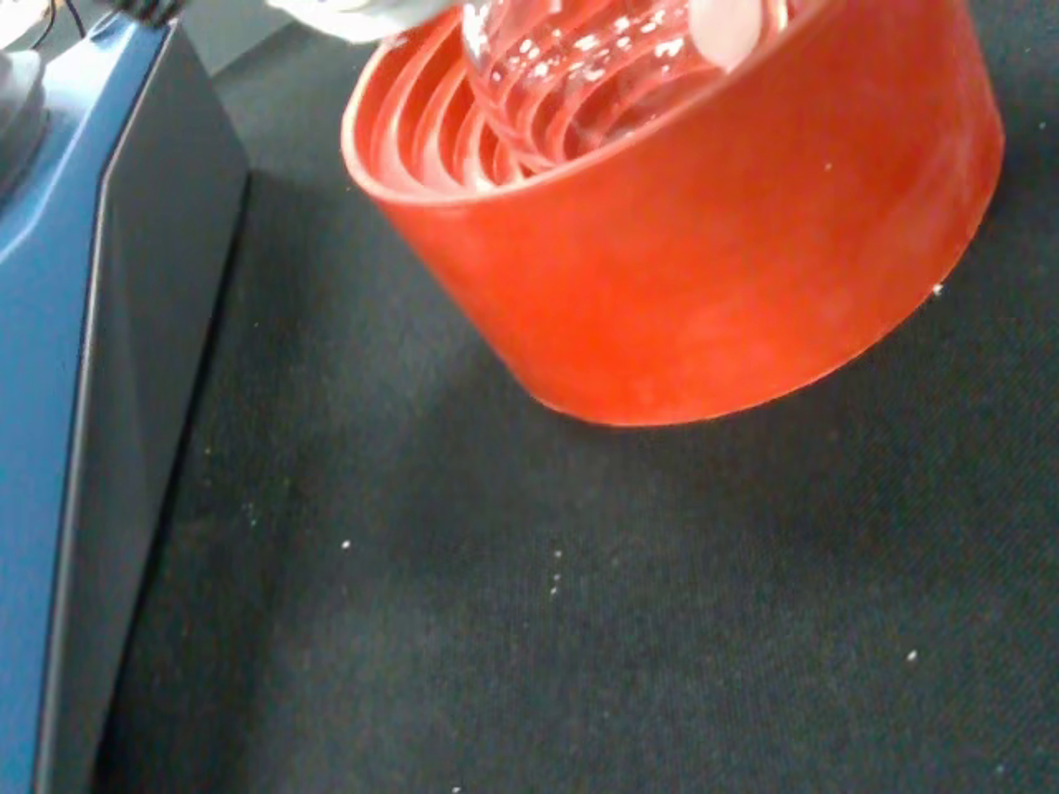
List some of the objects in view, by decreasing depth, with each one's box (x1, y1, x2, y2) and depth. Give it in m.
blue lab device: [0, 18, 248, 794]; 0.227 m
round-bottom glass flask: [463, 0, 812, 172]; 0.152 m
red flask stand: [343, 0, 1003, 425]; 0.130 m

